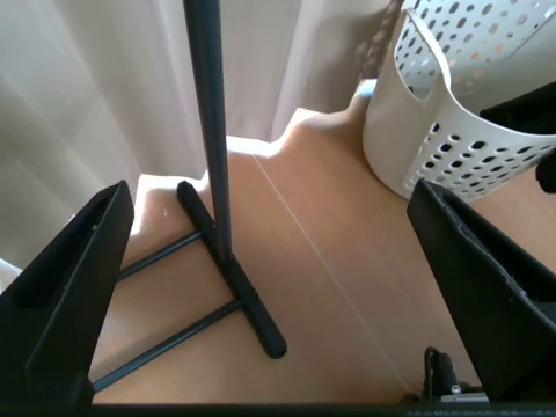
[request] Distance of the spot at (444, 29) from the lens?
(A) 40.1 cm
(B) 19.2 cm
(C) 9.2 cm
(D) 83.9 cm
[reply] D
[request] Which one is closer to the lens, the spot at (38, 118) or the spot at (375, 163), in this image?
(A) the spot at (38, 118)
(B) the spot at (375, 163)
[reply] A
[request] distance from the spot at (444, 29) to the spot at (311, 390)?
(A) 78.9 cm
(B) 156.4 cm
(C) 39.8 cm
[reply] A
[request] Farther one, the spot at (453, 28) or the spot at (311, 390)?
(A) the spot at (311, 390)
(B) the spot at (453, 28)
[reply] B
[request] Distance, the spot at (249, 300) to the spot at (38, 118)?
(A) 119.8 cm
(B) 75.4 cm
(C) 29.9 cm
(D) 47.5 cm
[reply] D
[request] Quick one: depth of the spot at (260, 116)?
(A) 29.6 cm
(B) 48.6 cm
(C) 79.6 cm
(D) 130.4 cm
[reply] C
